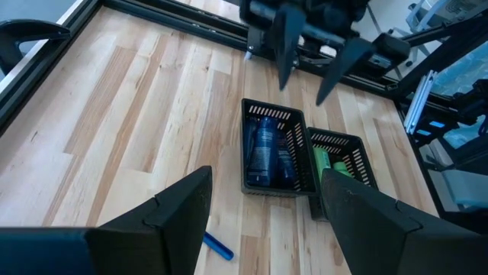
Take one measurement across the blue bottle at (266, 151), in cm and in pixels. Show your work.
Real size ≈ 3.6 cm
Edge pixels: (253, 149), (277, 153)
Size in the image = √((277 − 253)² + (153 − 149)²) = 24 px
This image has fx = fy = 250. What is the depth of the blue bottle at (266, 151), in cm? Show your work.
Distance = focal length × real size ÷ size in the image = 250 × 3.6 ÷ 24 = 37.5 cm
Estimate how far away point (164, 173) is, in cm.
35.0
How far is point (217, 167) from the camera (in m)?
0.38
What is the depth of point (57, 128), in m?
0.33
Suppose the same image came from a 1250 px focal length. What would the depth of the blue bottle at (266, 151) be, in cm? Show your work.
Distance = focal length × real size ÷ size in the image = 1250 × 3.6 ÷ 24 = 187.5 cm
